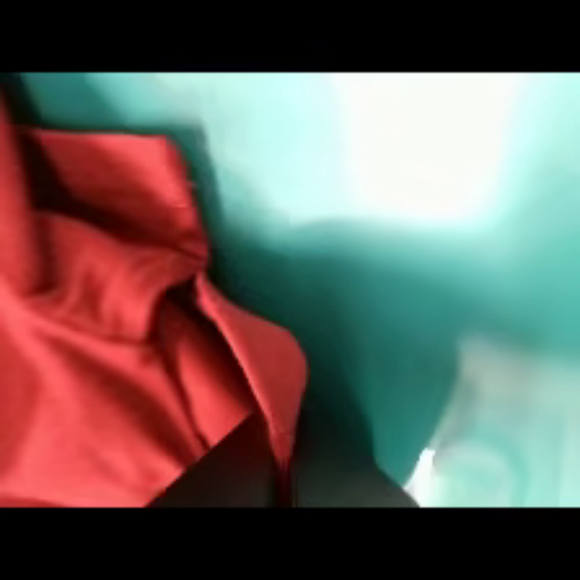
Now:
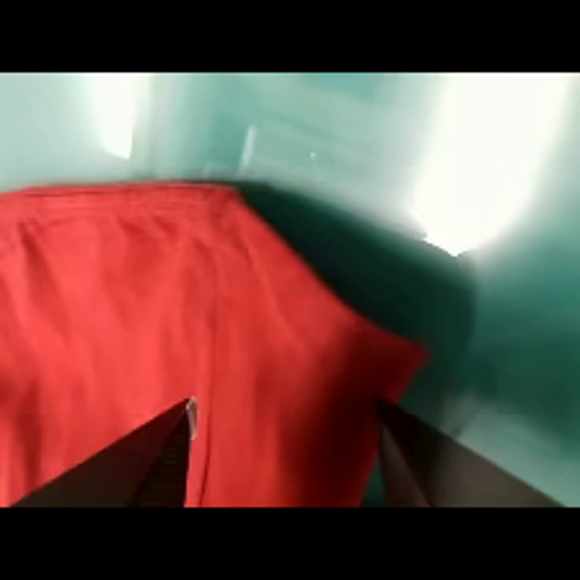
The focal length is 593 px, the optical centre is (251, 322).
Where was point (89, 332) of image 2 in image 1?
out of view
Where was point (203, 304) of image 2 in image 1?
out of view
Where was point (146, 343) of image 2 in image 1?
out of view
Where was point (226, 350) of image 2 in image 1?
out of view
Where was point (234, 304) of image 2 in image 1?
out of view
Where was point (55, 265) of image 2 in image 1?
out of view
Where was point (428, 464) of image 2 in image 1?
on the gripper
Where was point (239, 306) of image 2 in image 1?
out of view
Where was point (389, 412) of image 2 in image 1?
on the gripper
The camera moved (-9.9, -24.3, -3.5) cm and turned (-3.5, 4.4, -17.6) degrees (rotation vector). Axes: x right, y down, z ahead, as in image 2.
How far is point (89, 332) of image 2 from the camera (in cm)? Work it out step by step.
In image 1: out of view, so can't triangulate
Depth by eye ~ 21.7 cm
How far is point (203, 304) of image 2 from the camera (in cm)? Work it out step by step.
In image 1: out of view, so can't triangulate
Depth by eye ~ 18.4 cm
